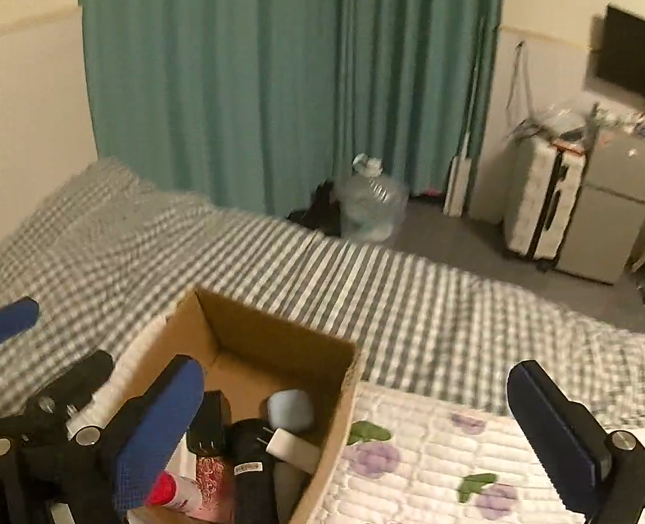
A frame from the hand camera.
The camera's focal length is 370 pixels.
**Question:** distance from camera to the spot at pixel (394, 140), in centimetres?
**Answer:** ~212.2 cm

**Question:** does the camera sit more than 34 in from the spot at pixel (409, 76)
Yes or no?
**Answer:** Yes

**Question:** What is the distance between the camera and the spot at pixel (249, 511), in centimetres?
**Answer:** ~25.9 cm

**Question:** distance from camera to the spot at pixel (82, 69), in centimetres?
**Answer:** ~68.0 cm

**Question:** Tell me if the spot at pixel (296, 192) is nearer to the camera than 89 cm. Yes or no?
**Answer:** No

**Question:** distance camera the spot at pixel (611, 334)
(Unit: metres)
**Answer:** ~0.425 m

